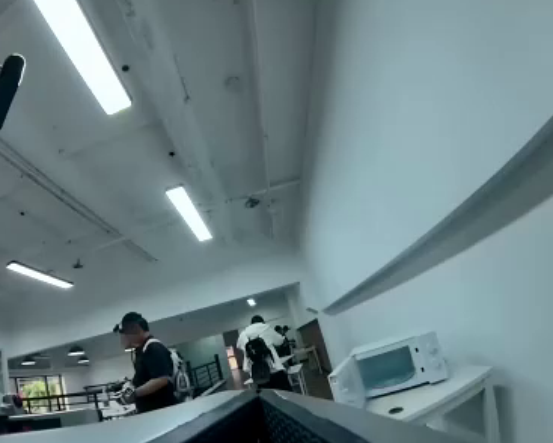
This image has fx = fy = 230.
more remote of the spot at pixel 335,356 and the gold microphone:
not found
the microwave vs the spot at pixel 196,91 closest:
the microwave
